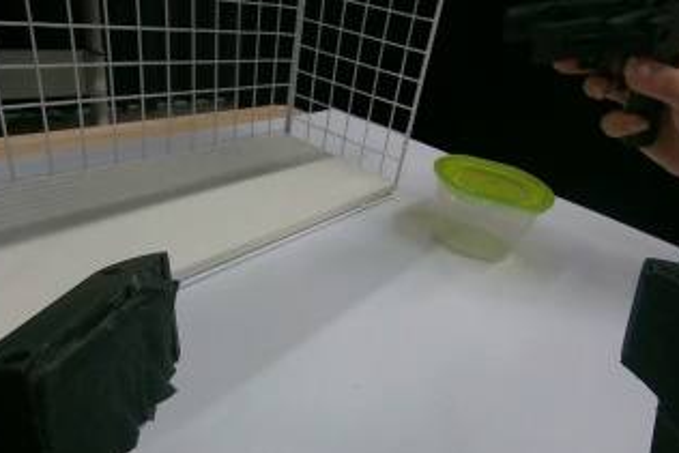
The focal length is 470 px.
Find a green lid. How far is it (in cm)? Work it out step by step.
Location: (482, 179)
Edges: (434, 166), (552, 198)
Apparent span = √((552 - 434)² + (198 - 166)²) = 122 px
True span ≈ 10.2 cm
Depth = focal length × true span / apparent span = 470 × 10.2 / 122 = 39.3 cm
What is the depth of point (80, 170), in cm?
36.2
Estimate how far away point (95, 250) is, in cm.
28.3
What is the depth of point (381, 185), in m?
0.463
